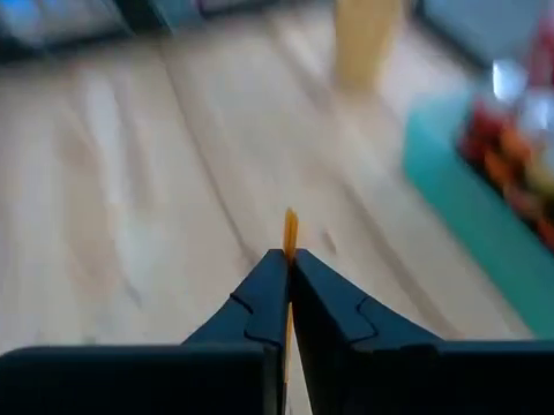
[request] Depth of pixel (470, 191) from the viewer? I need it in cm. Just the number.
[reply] 29.2
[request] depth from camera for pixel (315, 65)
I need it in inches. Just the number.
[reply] 17.3
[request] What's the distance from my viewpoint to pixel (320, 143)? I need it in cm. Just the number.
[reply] 37.3
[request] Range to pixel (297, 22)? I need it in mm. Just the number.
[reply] 487
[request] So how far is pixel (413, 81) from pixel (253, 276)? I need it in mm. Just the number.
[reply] 410
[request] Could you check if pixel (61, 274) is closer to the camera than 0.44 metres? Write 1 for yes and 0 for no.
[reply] 1
